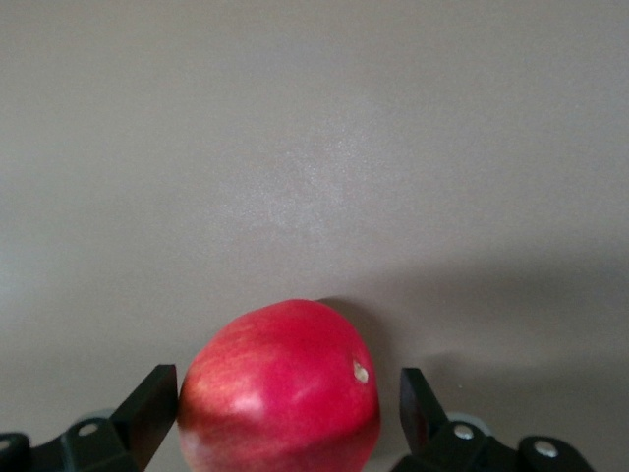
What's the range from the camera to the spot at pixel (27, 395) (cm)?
Around 23.0 centimetres.

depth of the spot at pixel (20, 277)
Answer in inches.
Roughly 9.1 inches from the viewpoint.

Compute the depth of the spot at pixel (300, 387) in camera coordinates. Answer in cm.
Close to 11.9 centimetres.

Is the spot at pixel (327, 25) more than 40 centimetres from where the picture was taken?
No.

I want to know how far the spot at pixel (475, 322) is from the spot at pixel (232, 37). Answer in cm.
It comes to 18.4 centimetres.

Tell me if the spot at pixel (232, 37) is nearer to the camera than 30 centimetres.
Yes.

